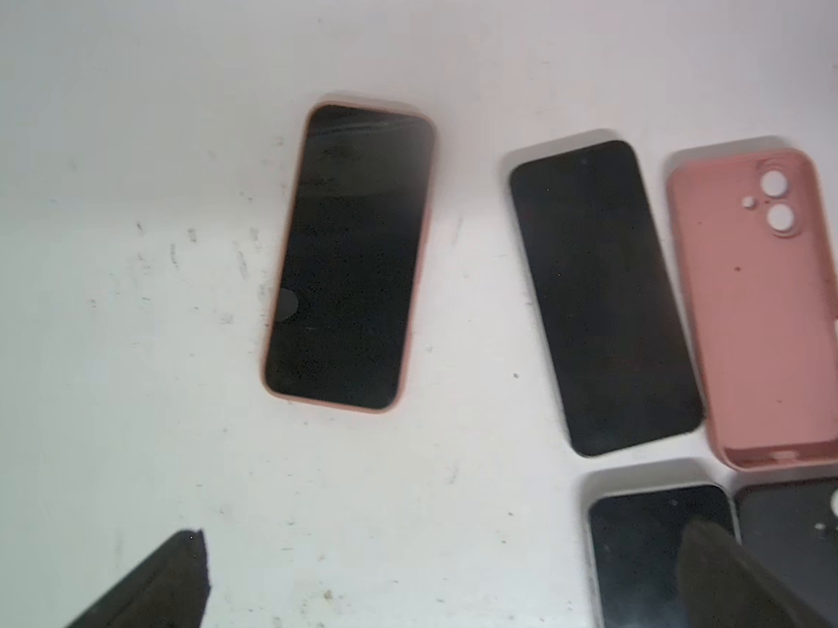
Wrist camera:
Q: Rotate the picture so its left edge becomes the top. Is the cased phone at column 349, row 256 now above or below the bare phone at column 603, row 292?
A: Above.
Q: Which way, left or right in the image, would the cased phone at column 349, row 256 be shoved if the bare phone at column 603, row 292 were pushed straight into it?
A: Left.
